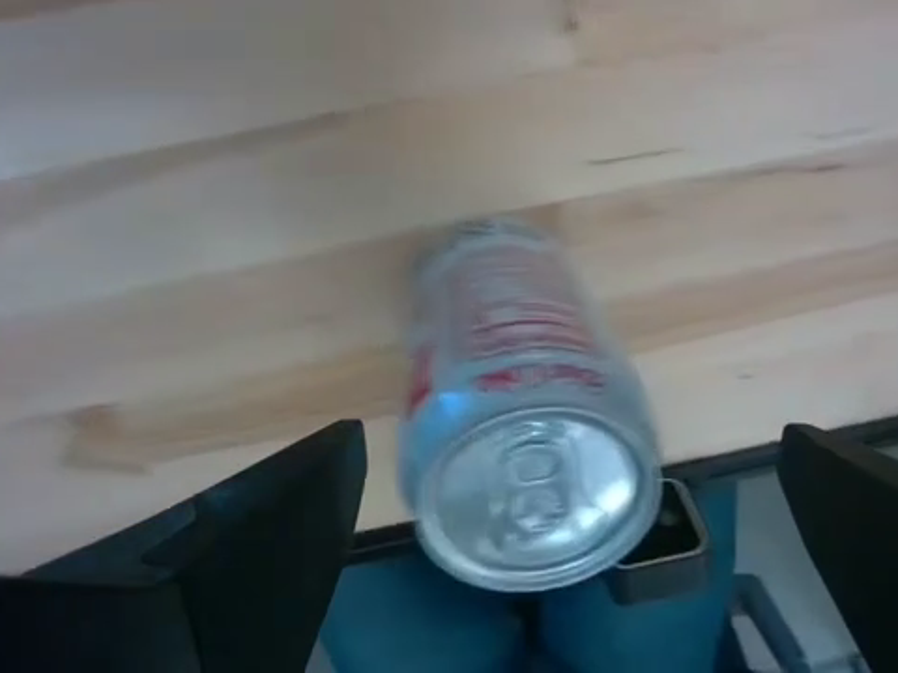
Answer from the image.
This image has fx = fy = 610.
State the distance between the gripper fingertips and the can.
3.3cm
